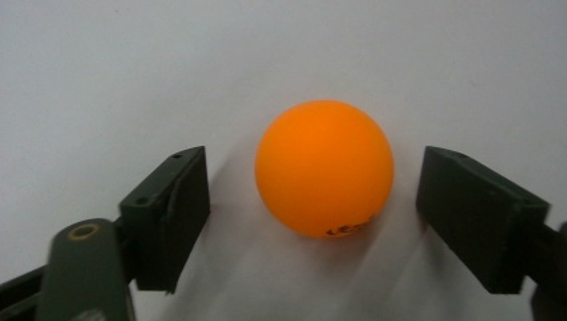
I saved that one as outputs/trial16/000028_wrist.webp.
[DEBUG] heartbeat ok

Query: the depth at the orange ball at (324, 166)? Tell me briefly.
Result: Around 7.2 centimeters.
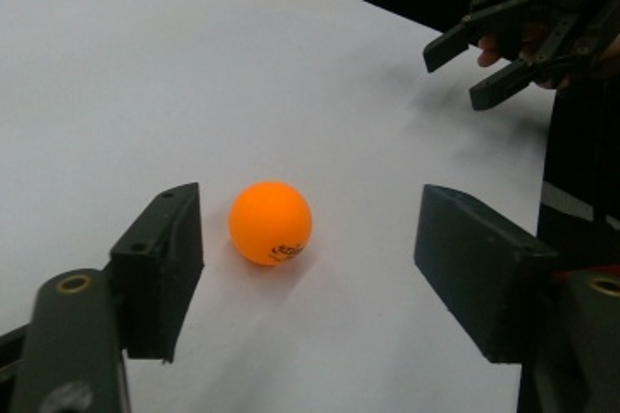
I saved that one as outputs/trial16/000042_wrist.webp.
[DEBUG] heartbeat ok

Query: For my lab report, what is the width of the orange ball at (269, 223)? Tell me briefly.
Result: I'd put it at 3.9 centimeters.
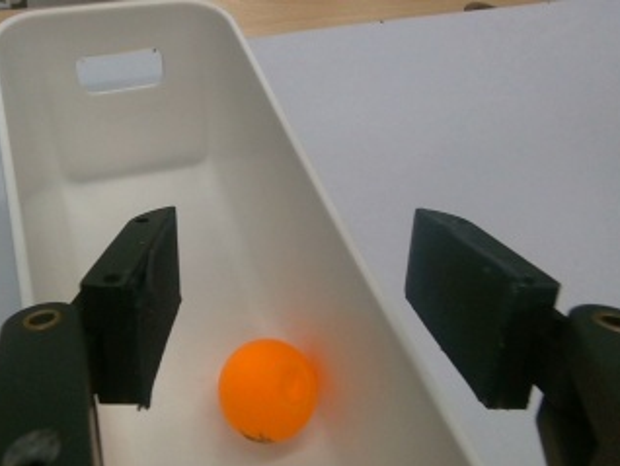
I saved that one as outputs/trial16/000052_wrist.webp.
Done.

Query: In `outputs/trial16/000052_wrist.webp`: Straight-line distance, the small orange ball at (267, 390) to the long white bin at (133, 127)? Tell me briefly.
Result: Approximately 15.5 centimeters.
